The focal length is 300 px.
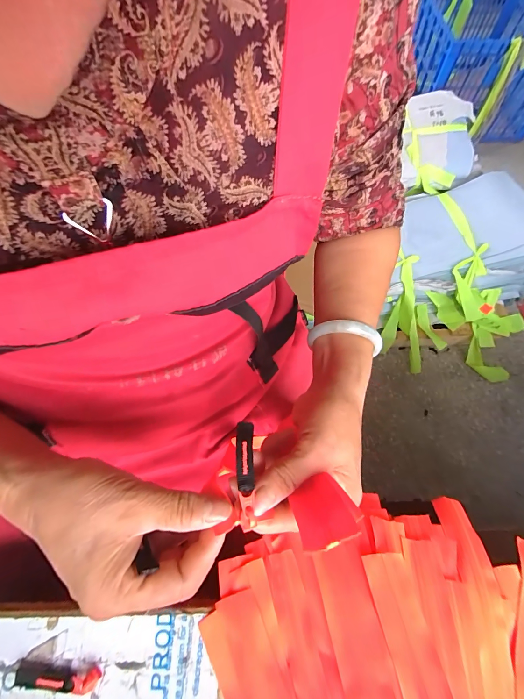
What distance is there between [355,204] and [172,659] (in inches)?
16.50

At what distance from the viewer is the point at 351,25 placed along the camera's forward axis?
0.15 m

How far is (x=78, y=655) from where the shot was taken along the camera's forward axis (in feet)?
0.81

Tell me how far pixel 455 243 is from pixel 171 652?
4.055 ft

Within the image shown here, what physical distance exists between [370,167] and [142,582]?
1.073 ft

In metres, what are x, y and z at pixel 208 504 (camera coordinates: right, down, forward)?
(-0.034, 0.099, 0.191)

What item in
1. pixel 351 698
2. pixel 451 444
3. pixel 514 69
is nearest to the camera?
pixel 351 698

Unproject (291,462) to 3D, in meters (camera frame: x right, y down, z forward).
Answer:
(0.020, 0.076, 0.200)

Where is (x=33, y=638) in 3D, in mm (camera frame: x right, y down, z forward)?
(-191, 241, 250)

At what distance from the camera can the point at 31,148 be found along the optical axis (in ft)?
0.44

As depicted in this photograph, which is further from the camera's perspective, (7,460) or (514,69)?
(514,69)

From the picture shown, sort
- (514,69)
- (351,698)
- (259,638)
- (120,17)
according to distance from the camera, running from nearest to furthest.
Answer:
(120,17) → (351,698) → (259,638) → (514,69)

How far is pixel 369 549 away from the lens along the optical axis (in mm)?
259

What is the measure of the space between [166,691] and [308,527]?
202 millimetres

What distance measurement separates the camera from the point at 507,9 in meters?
1.59

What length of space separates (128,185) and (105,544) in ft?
0.64

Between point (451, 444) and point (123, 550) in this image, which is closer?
point (123, 550)

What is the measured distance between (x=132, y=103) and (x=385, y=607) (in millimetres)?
365

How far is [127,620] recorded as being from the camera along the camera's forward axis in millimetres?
254

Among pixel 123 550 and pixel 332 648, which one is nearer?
pixel 123 550

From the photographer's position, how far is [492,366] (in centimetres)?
110.5

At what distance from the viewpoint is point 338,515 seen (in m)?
0.17

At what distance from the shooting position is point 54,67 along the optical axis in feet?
0.43
